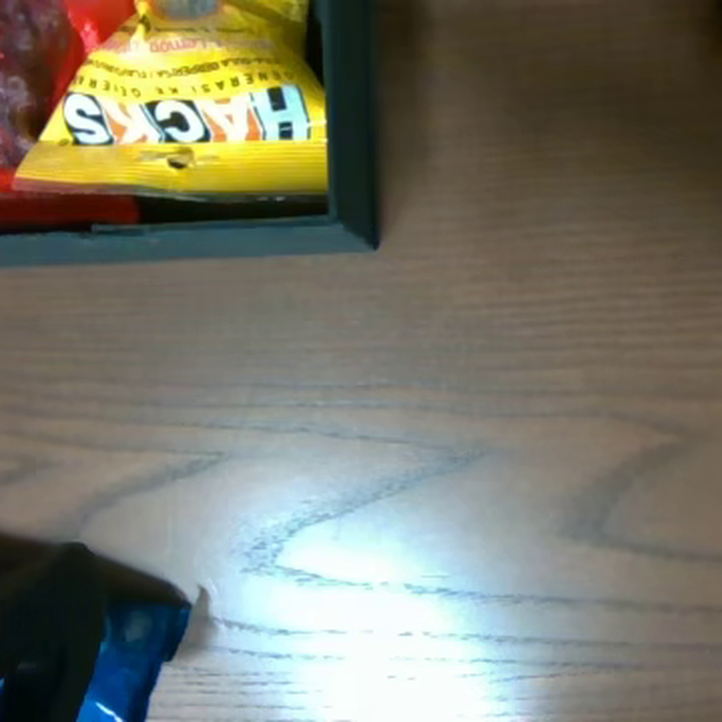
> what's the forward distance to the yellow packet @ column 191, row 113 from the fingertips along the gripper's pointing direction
16.3 cm
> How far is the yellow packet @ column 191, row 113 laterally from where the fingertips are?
left: 7.7 cm
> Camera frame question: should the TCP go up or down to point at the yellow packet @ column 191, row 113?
up
